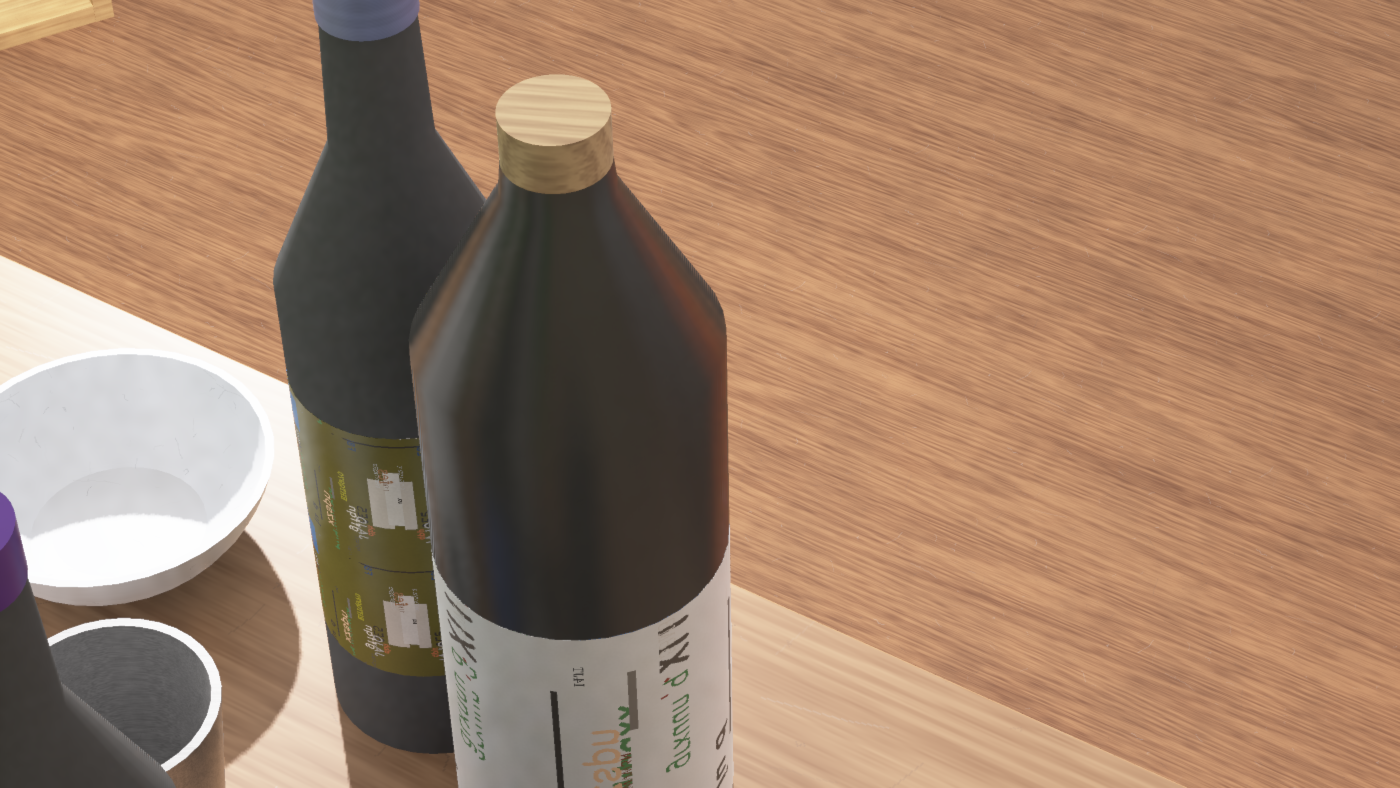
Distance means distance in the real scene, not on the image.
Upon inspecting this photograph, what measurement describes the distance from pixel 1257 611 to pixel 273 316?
2.709 ft

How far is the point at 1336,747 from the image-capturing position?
6.832 feet

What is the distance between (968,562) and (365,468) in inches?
52.37

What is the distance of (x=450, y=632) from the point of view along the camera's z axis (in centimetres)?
87.8

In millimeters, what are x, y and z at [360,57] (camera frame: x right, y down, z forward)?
(-96, -95, 844)

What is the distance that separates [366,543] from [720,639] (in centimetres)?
13.1

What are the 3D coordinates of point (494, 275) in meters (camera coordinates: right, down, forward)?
(-0.054, -0.031, 0.788)

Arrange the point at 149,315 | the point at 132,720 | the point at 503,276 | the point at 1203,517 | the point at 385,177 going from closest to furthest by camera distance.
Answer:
the point at 503,276, the point at 385,177, the point at 132,720, the point at 1203,517, the point at 149,315

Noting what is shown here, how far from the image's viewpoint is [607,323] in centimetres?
78.7

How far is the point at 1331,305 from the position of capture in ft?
7.93

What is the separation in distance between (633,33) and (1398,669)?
953 millimetres

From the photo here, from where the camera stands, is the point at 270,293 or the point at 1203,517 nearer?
the point at 1203,517

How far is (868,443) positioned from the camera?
2.31 metres

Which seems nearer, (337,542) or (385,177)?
(385,177)

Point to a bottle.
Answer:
(576, 472)

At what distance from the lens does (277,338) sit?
2.41m

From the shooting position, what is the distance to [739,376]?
2368mm

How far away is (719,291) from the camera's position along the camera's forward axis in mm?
2442
